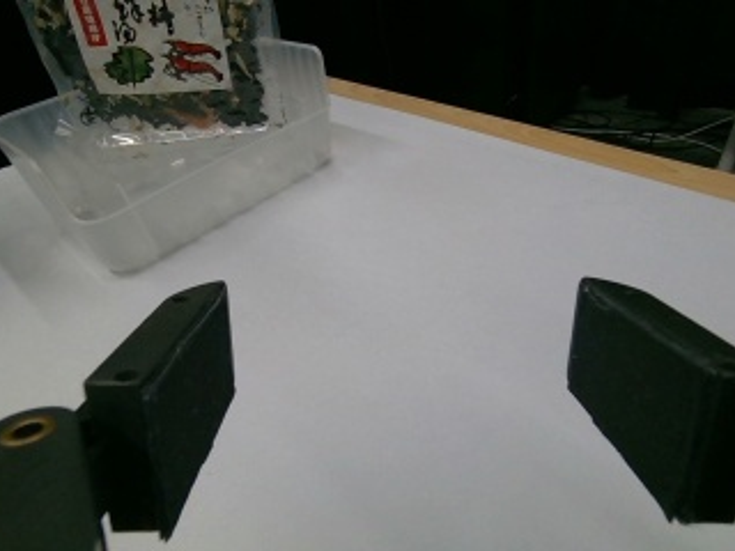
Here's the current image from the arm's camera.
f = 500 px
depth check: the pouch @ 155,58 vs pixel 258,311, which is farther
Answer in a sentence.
Between the pouch @ 155,58 and pixel 258,311, the one lying at greater depth is the pouch @ 155,58.
